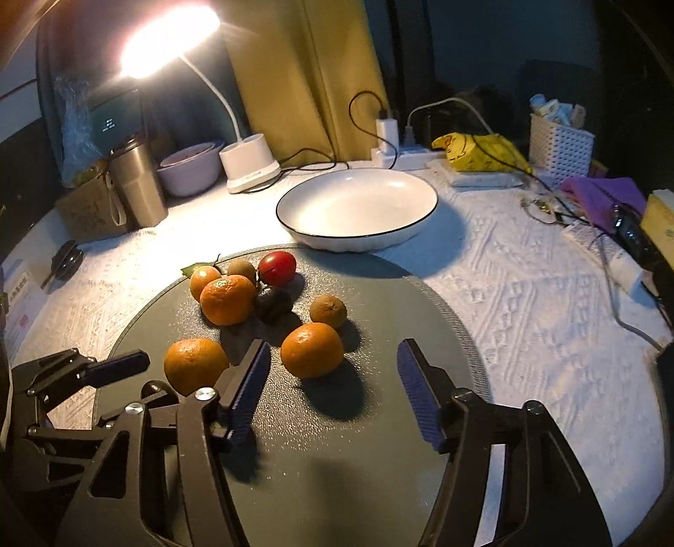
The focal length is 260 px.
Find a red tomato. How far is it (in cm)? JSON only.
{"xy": [277, 266], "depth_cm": 20.4}
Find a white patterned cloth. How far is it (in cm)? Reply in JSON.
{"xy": [530, 301], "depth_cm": 16.7}
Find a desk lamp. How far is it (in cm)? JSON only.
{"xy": [249, 164], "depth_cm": 42.4}
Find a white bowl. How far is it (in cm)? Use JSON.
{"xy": [354, 209], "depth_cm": 29.6}
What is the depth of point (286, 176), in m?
0.439
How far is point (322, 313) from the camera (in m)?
0.166
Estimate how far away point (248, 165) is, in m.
0.425
